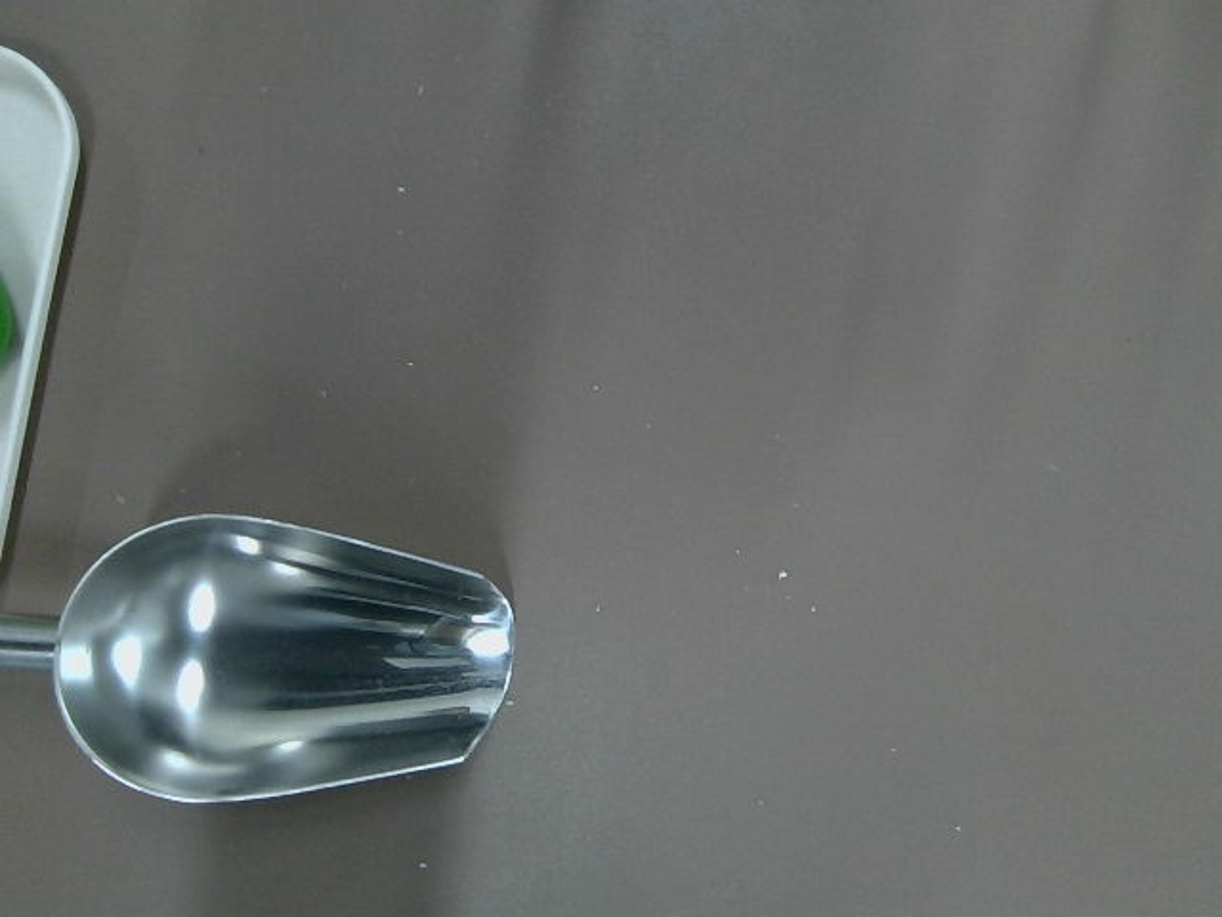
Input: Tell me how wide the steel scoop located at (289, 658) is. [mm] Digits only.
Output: 97
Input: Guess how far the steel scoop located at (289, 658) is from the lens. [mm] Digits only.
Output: 309
